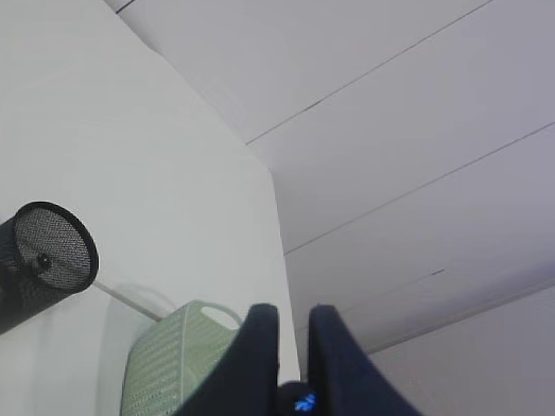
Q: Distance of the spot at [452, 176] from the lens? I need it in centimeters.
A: I'd estimate 137.8 cm.
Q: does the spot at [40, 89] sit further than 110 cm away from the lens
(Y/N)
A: N
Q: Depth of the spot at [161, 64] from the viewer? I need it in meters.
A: Depth: 1.045 m.
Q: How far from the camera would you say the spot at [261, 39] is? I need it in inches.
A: The spot at [261, 39] sits about 41.4 in away.
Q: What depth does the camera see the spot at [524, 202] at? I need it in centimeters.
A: The camera is 147.6 cm from the spot at [524, 202].
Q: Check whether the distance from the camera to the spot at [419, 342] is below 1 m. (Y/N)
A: N
